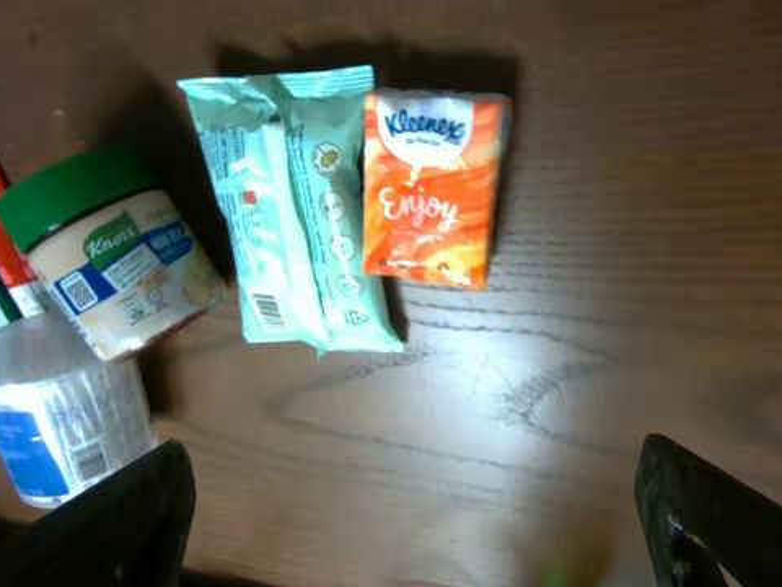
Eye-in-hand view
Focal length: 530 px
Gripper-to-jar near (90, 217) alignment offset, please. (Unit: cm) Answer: Left by 13.1 centimetres, then up by 0.9 centimetres.
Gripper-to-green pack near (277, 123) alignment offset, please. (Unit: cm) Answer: Left by 5.1 centimetres, then up by 4.5 centimetres.
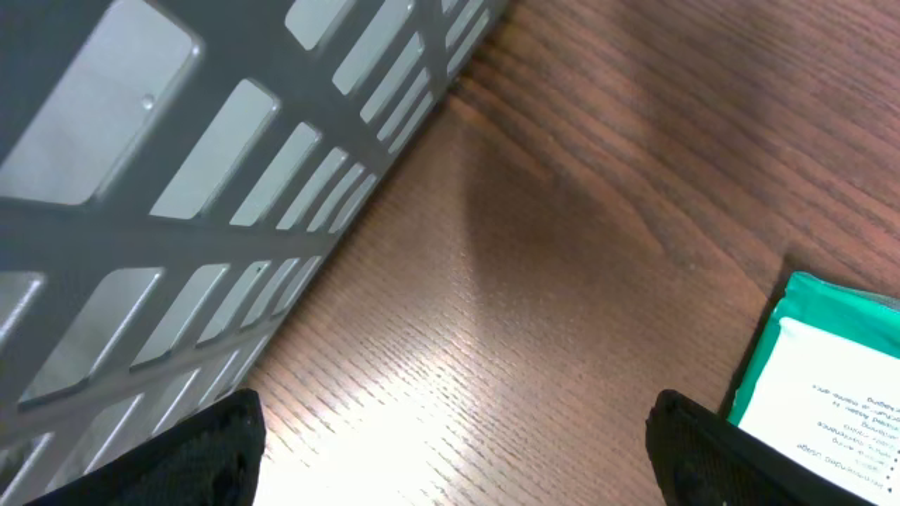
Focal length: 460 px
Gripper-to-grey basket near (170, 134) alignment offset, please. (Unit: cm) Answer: Left by 4.9 centimetres, then up by 5.6 centimetres.
